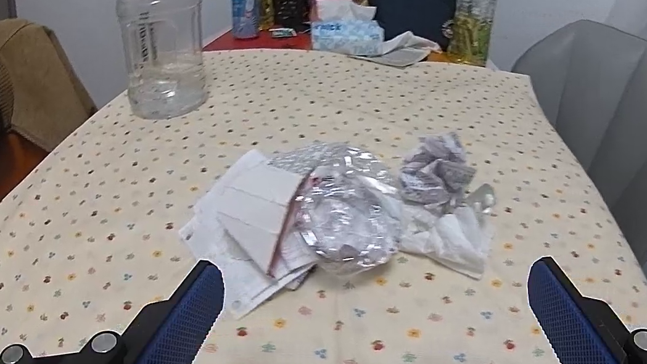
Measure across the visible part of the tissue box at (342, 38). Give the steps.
Real size ≈ 13.7 cm
Opposite edges: (311, 38), (383, 38)
Apparent size = 383 − 311 = 72 px
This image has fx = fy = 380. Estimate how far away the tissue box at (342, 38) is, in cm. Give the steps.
Distance = focal length × real size / apparent size = 380 × 13.7 / 72 = 72.3 cm
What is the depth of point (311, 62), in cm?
66.7
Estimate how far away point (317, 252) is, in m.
0.244
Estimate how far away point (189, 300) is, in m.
0.087
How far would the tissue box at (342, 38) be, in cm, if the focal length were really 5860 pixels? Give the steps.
Distance = focal length × real size / apparent size = 5860 × 13.7 / 72 = 1115.0 cm
